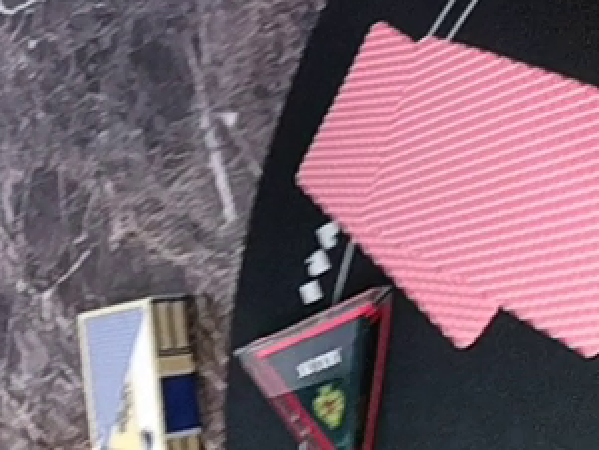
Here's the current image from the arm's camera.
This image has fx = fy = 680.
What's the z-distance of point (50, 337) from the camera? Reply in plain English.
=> It's roughly 38.9 centimeters from the lens.
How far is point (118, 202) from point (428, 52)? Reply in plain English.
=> That's roughly 19.0 centimeters.
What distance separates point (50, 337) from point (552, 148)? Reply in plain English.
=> Around 31.8 centimeters, point to point.
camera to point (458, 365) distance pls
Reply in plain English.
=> The camera is 19.5 centimeters from point (458, 365).
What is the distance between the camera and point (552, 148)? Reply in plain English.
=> The depth is 17.6 centimeters.
